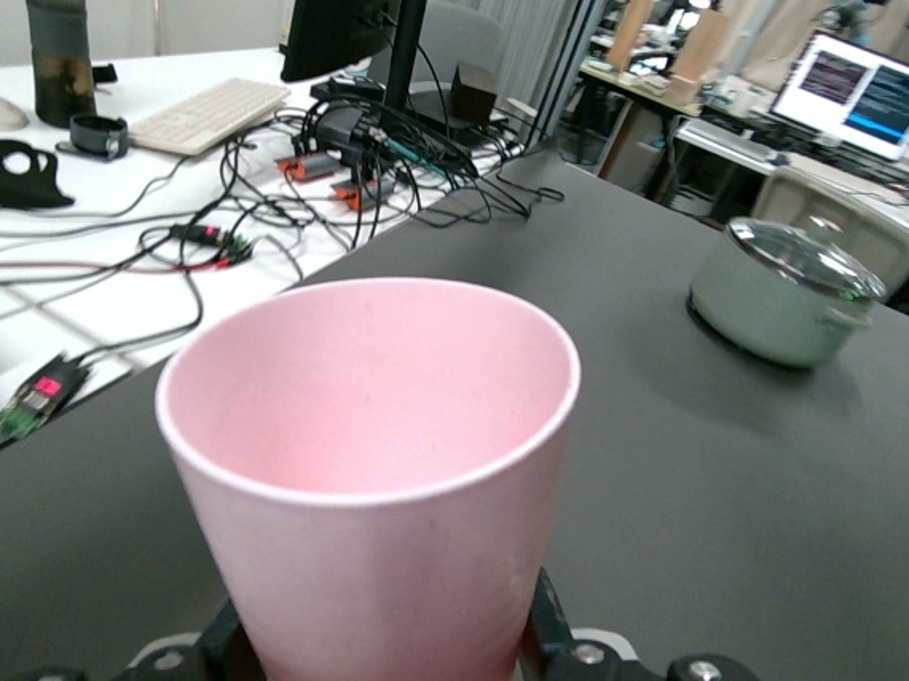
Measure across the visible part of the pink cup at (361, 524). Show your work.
True span ≈ 5.7 cm
Edges: (224, 580), (563, 442)
Span in the image = √((563 − 224)² + (580 − 442)²) = 366 px
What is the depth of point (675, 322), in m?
0.955
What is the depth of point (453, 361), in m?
0.136
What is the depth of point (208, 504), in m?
0.086
